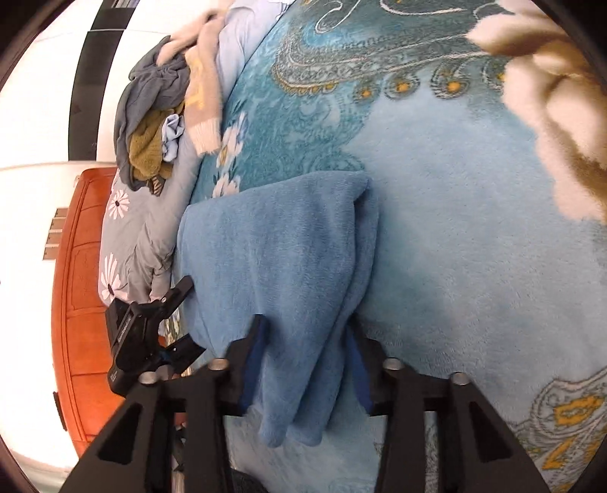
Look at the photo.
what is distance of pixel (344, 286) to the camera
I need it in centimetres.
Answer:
I'd estimate 10.3cm.
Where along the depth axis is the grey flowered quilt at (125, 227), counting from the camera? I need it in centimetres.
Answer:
67.1cm from the camera.
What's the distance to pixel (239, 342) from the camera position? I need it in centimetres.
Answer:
I'd say 9.6cm.
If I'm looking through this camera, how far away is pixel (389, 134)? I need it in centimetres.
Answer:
It's roughly 9.8cm from the lens.
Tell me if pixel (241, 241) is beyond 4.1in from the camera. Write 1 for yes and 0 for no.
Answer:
1
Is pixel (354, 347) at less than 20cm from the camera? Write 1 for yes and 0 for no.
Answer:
1
